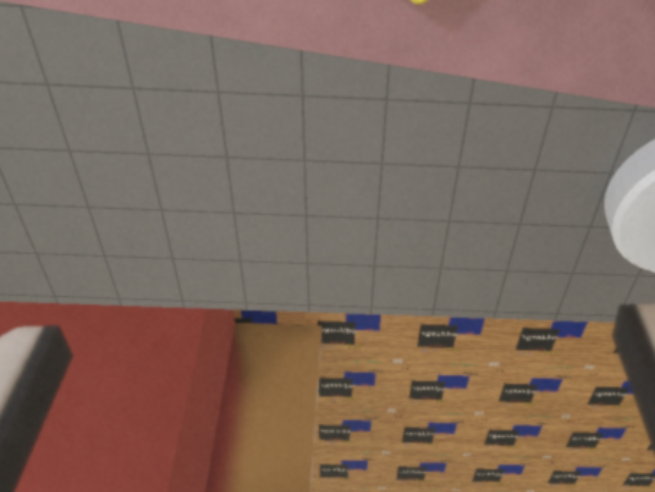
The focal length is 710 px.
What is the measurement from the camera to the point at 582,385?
2.173 metres

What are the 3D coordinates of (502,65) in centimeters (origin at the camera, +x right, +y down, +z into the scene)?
(7.8, -8.0, 31.0)

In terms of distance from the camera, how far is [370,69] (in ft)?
1.044

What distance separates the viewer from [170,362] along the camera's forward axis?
151.0 cm

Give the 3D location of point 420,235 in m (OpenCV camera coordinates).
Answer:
(0.052, -0.006, 0.394)

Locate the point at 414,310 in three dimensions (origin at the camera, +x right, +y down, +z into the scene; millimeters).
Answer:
(55, 41, 444)

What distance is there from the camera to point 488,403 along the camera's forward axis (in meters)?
2.270

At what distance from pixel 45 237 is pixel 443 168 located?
22.6cm

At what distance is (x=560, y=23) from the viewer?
0.965 ft

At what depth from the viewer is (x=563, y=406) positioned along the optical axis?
2264mm

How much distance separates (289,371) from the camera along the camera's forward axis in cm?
190.0

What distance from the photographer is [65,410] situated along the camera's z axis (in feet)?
4.713

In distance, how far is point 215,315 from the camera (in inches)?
67.71
